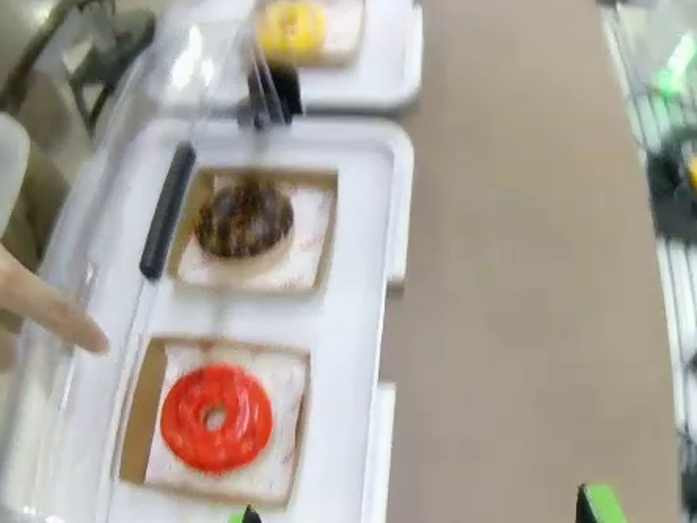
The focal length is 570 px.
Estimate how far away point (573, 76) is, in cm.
61.4
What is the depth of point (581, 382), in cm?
47.3
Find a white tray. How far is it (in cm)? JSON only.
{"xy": [63, 498], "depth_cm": 28.6}
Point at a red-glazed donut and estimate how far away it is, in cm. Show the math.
Position in the image: (223, 388)
Edge pixels: (178, 457), (255, 380)
Apparent size = √((255 − 178)² + (457 − 380)²) = 109 px
True size ≈ 8.7 cm
Distance from the camera = focal length × true size / apparent size = 570 × 8.7 / 109 = 45.5 cm
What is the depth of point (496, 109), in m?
0.59
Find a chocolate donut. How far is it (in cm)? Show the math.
Position in the image: (248, 219)
Edge pixels: (198, 240), (289, 201)
Apparent size = √((289 − 198)² + (240 − 201)²) = 99 px
True size ≈ 9.1 cm
Distance from the camera = focal length × true size / apparent size = 570 × 9.1 / 99 = 52.4 cm
